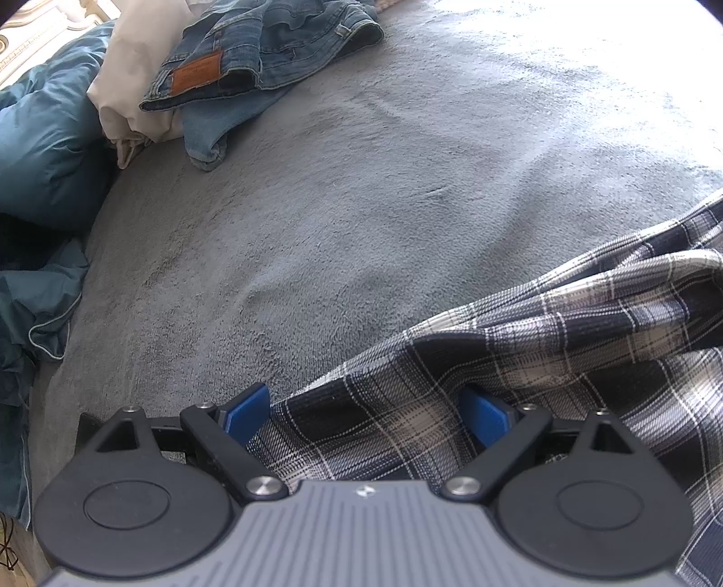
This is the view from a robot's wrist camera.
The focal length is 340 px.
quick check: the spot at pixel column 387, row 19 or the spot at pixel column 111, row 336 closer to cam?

the spot at pixel column 111, row 336

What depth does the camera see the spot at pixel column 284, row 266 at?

21 centimetres

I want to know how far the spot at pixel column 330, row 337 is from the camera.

18 centimetres

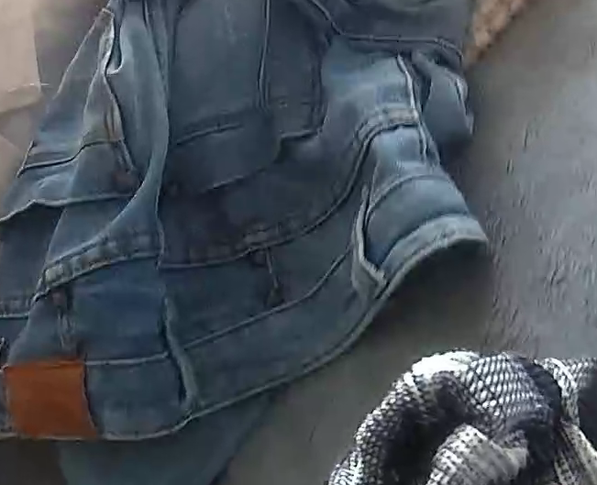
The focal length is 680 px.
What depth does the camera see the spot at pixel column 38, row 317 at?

33 centimetres

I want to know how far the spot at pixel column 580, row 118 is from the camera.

31 centimetres

